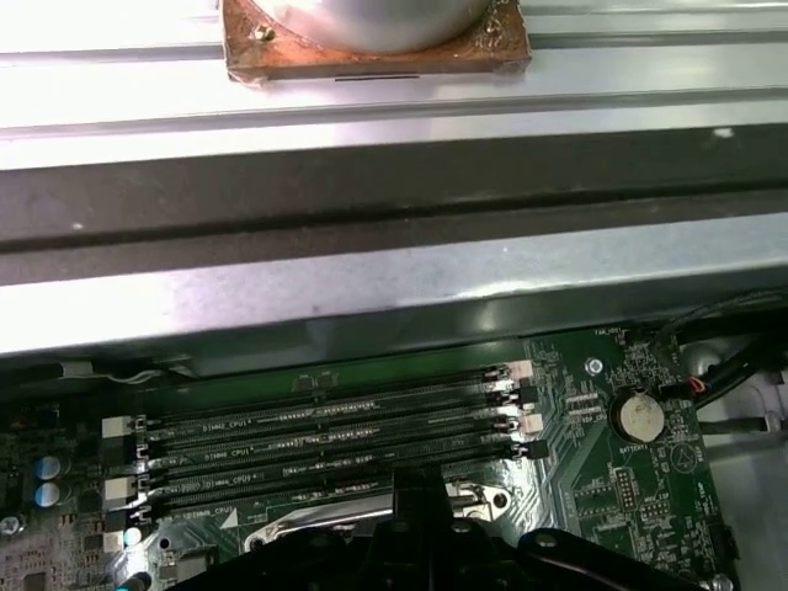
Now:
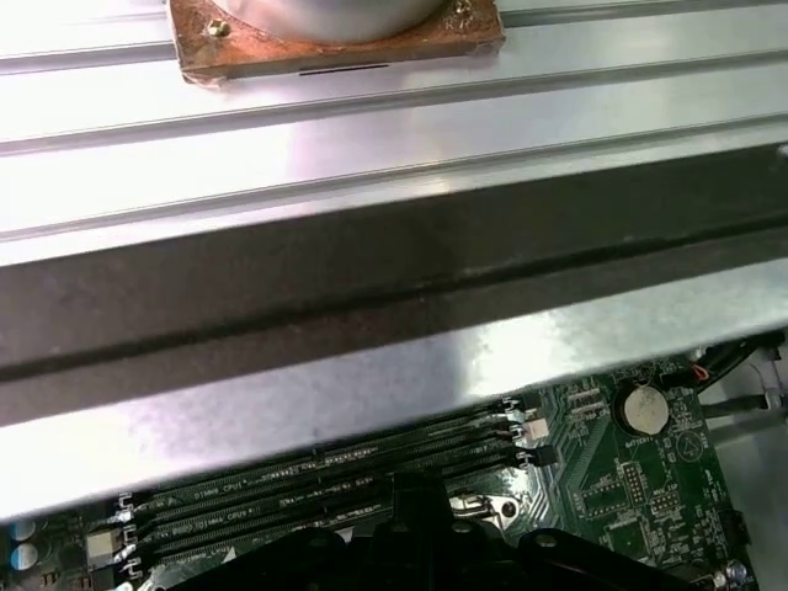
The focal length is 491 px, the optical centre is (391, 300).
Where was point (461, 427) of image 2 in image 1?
[461, 417]
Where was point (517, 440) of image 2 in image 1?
[512, 432]
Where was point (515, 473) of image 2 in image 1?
[508, 466]
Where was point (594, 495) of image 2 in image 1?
[585, 496]
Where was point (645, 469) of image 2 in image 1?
[638, 476]
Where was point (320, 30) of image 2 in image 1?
[358, 40]
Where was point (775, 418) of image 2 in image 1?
[774, 441]
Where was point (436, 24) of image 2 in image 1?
[467, 41]
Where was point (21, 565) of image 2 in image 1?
[44, 502]
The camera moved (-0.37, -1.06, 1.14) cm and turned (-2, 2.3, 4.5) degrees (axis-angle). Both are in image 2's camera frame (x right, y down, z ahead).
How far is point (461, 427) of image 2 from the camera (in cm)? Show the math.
Same point in image 1: (461, 417)
Lens distortion: small
Corrected for the turn = (461, 417) rotated by (2, -2.3, -4.5) degrees = (449, 393)
Disparity in y = 393 - 427 = -34 px
Pixels from centre = 393 - 300 = 93 px
Depth = (focal length * move down - pixels from centre * move ahead) / disparity = (491 * (-1.06) - 93 * 1.14) / (-34) = (-520.46 - 106.02) / (-34) = -626.48 / (-34) = 18.4 cm
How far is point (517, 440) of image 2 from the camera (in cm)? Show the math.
Same point in image 1: (512, 432)
Lens distortion: small
Corrected for the turn = (512, 432) rotated by (2, -2.3, -4.5) degrees = (499, 404)
Disparity in y = 404 - 440 = -36 px
Pixels from centre = 404 - 300 = 104 px
Depth = (focal length * move down - pixels from centre * move ahead) / disparity = (491 * (-1.06) - 104 * 1.14) / (-36) = (-520.46 - 118.56) / (-36) = -639.02 / (-36) = 17.8 cm
